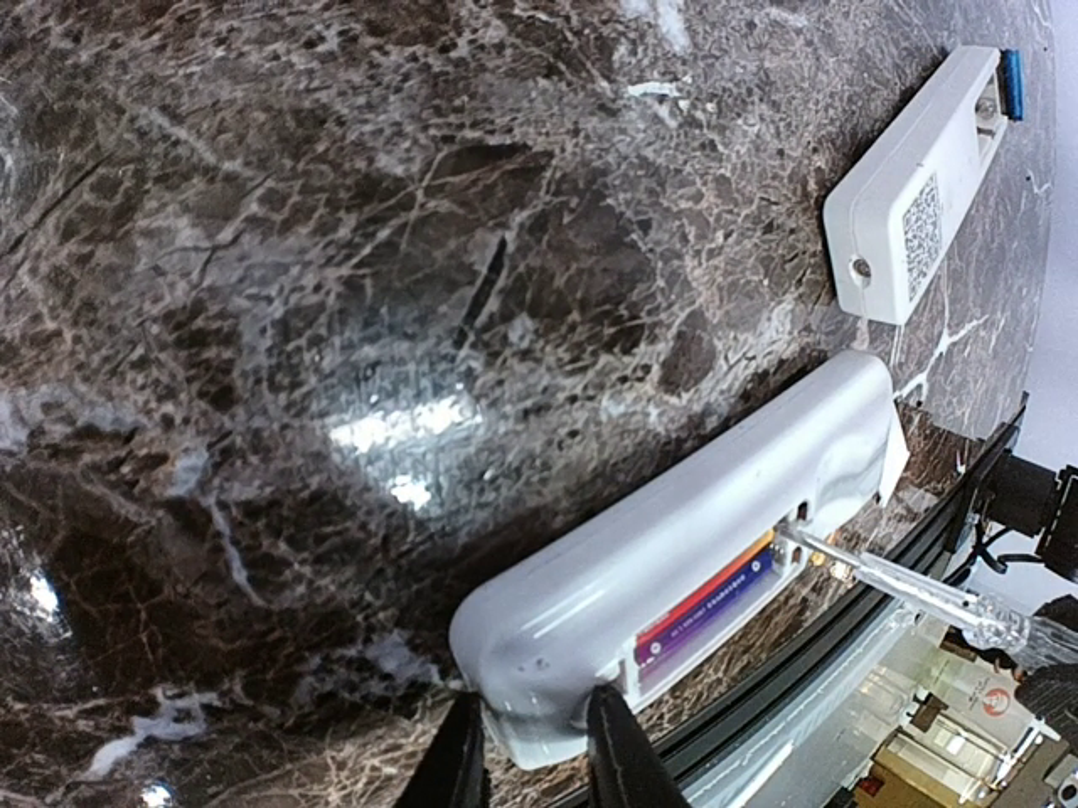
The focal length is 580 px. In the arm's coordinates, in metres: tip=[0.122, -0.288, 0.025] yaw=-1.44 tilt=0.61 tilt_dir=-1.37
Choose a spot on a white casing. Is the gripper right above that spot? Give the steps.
White casing: pixel (548, 630)
Spot straight below the gripper: (538, 712)
Gap right in the image ≈ 0.002 m
Gap up in the image ≈ 0.019 m
Image right, in the arm's axes = (cos(yaw), sin(yaw)) = (cos(-1.44), sin(-1.44)) = (0.130, -0.991)
Image up, in the arm's axes = (-sin(yaw), cos(yaw)) = (0.991, 0.130)
Move = gap right · image right + gap up · image up = 0.002 · (0.130, -0.991) + 0.019 · (0.991, 0.130) = (0.019, 0.000) m
Target = tip + move = (0.122, -0.288) + (0.019, 0.000) = (0.141, -0.288) m
Distance to move = √(0.019² + 0.000²) = 0.019 m
Lined up (within 0.02 m)? 0.019 < 0.02, so yes
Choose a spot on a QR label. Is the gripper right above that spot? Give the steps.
QR label: pixel (922, 223)
Spot straight below the gripper: (538, 712)
Gap right in the image ≈ 0.116 m
Gap up in the image ≈ 0.082 m
Image right, in the arm's axes = (cos(yaw), sin(yaw)) = (cos(-1.44), sin(-1.44)) = (0.130, -0.991)
Image up, in the arm's axes = (-sin(yaw), cos(yaw)) = (0.991, 0.130)
Move = gap right · image right + gap up · image up = 0.116 · (0.130, -0.991) + 0.082 · (0.991, 0.130) = (0.096, -0.104) m
Target = tip + move = (0.122, -0.288) + (0.096, -0.104) = (0.218, -0.392) m
Distance to move = √(0.096² + (-0.104)²) = 0.142 m
Lined up (within 0.02 m)? 0.142 ≥ 0.02, so no
